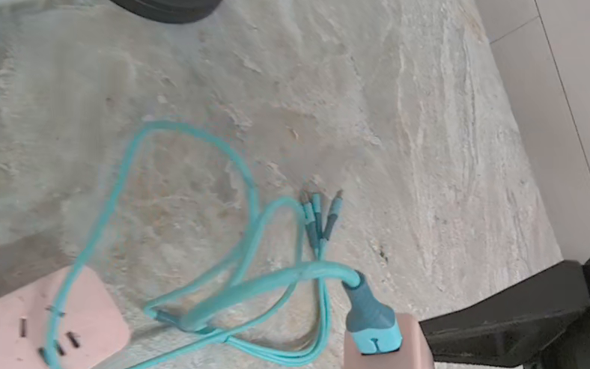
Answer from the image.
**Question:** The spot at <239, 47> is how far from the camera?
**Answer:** Approximately 14.9 inches.

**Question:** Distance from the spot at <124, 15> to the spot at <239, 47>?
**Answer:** Approximately 2.8 inches.

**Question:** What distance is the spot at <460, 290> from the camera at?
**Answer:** Approximately 17.9 inches.

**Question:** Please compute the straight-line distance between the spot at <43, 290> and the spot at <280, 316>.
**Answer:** Approximately 5.5 inches.

